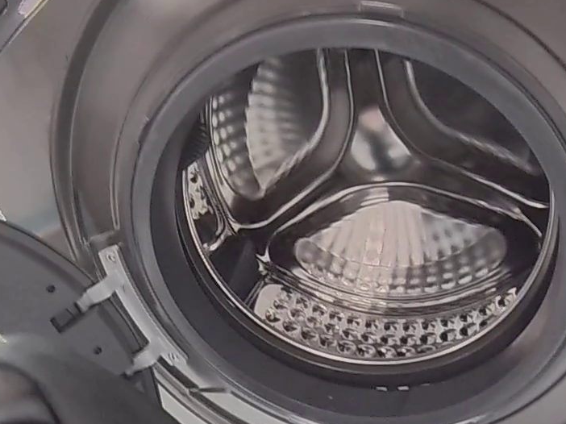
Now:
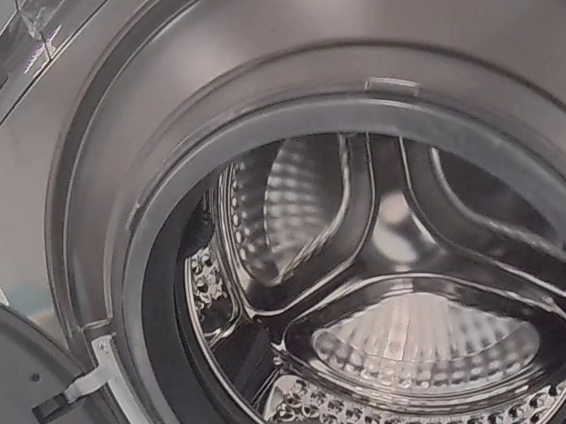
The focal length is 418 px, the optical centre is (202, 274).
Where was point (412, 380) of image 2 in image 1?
[388, 285]
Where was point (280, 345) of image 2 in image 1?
[265, 256]
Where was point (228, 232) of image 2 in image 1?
[214, 149]
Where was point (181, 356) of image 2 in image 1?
[184, 263]
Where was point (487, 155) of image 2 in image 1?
[457, 68]
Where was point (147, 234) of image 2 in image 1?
[155, 146]
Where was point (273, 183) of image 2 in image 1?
[253, 102]
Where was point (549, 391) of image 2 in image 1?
[515, 291]
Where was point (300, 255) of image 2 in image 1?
[280, 170]
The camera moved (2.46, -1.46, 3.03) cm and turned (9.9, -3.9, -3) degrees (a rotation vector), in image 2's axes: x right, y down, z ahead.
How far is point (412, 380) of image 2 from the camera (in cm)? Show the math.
Match in image 1: (388, 285)
Lens distortion: too large to triangulate
Depth ~ 48.8 cm
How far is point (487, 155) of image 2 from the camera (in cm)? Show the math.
Match in image 1: (457, 68)
Lens distortion: too large to triangulate
Depth ~ 14.7 cm
